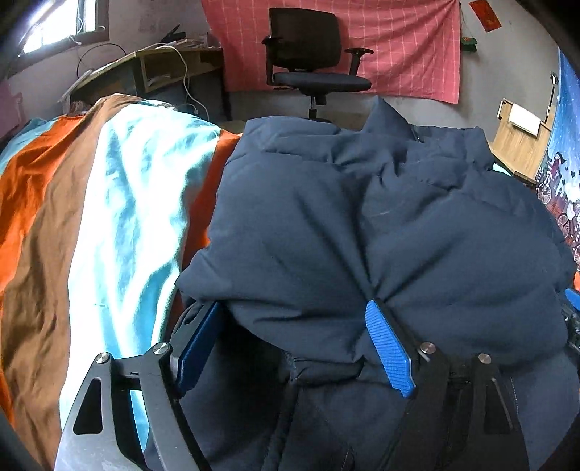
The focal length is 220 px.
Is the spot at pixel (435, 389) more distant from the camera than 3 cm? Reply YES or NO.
YES

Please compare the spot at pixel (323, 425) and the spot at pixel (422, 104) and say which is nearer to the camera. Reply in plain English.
Pretty sure it's the spot at pixel (323, 425).

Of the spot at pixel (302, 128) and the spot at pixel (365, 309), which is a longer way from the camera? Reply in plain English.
It's the spot at pixel (302, 128).

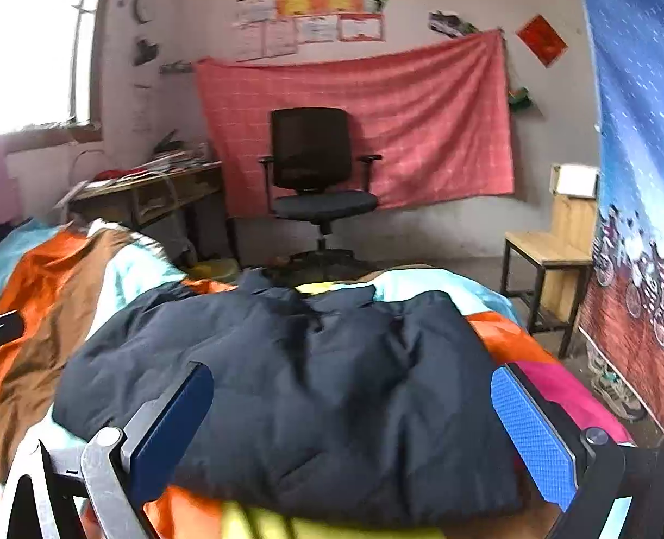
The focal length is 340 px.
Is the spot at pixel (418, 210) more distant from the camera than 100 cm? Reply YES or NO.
YES

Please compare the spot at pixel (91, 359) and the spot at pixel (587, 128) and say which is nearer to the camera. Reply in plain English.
Pretty sure it's the spot at pixel (91, 359).

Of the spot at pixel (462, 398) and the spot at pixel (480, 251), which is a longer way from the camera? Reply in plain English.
It's the spot at pixel (480, 251).

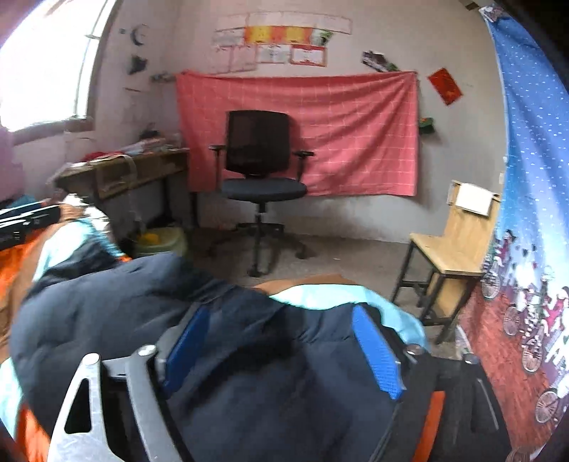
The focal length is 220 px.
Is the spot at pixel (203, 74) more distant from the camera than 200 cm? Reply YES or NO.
NO

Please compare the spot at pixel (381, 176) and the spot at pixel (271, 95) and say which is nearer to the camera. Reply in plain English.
Pretty sure it's the spot at pixel (271, 95).

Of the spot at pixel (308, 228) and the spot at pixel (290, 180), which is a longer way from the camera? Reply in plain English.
It's the spot at pixel (308, 228).

